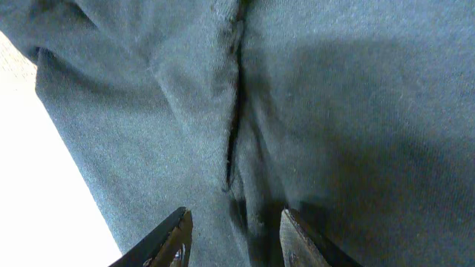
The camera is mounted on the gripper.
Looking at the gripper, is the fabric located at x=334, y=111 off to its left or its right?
right
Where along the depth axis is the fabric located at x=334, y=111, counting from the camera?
3.5 inches
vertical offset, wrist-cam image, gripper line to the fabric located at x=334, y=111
up by 1.6 inches
